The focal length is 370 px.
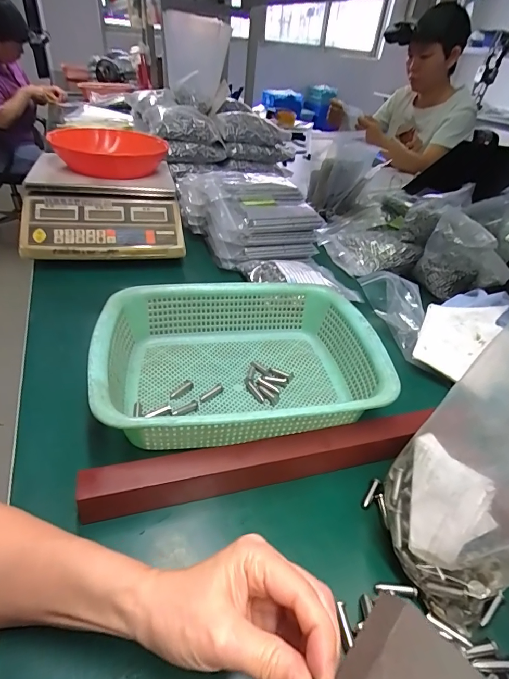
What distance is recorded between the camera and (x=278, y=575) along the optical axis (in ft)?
0.654

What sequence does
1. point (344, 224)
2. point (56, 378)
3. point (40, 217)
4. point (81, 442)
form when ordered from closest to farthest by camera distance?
point (81, 442), point (56, 378), point (40, 217), point (344, 224)

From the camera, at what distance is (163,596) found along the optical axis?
0.207 metres

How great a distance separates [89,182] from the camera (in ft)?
2.085

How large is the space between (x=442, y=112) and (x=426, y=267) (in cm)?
87.8

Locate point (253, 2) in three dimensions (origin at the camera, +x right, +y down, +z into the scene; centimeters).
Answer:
(-0.2, -96.7, 107.3)

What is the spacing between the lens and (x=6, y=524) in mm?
249

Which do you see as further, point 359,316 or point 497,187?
point 497,187

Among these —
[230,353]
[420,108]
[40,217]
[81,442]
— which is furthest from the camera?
[420,108]

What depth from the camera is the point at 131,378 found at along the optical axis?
0.428 m

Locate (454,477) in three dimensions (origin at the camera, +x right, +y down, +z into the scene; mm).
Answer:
(149, 103, 278)

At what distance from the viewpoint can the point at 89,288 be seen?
632mm

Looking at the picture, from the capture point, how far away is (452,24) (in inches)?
41.58

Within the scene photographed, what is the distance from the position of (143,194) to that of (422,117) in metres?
1.111

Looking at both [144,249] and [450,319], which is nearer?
[450,319]

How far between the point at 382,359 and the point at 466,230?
1.299ft

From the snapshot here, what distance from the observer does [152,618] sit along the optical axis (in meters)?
0.200

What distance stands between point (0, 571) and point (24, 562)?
1.5 centimetres

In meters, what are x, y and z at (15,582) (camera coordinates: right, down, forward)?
(-0.145, 0.148, 0.227)

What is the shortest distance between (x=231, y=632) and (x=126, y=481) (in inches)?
5.81

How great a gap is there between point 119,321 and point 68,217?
0.971ft

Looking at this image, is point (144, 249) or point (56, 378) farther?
point (144, 249)

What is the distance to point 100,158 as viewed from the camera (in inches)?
23.93
